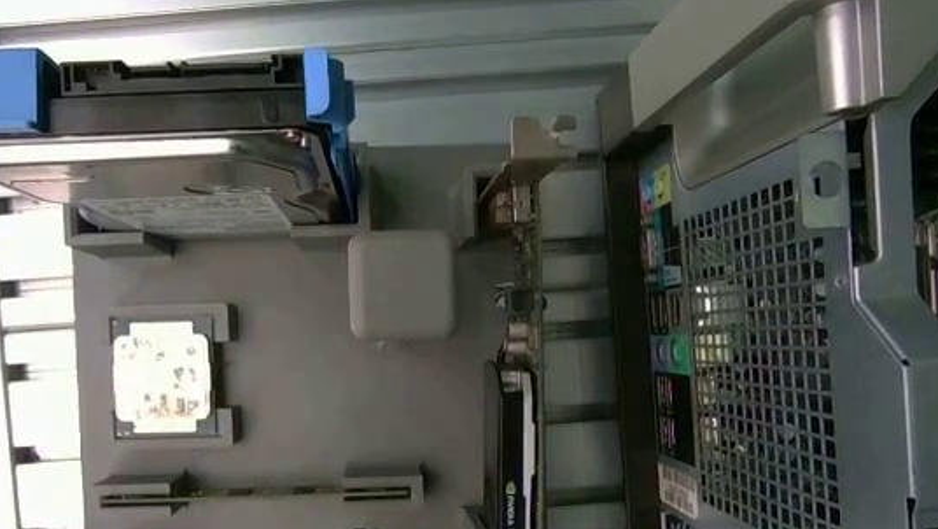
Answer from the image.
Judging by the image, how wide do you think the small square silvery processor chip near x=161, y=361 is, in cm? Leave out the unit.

4.4

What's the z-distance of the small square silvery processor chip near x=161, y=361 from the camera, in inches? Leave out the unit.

12.1

